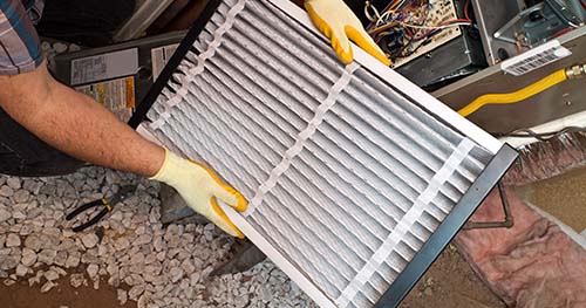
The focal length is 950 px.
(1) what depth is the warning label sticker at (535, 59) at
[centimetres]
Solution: 173.7 cm
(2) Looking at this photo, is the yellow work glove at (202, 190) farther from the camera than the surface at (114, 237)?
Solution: Nope
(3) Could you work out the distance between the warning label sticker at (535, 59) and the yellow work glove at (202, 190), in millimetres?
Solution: 663 mm
